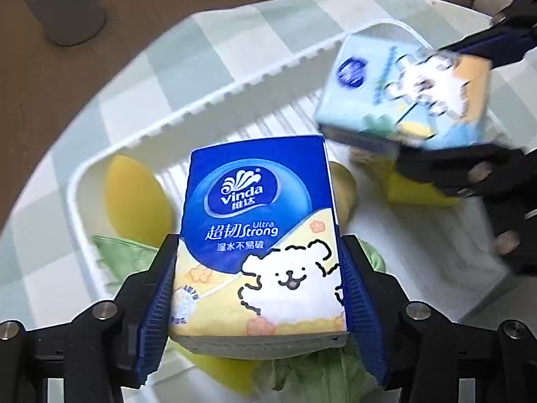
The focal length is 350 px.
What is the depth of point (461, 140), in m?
0.122
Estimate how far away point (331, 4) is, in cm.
29.4
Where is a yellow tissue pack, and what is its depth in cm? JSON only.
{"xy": [255, 272], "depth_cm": 9.8}
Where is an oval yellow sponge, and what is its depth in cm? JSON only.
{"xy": [137, 206], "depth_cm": 18.6}
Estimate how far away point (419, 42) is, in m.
0.230
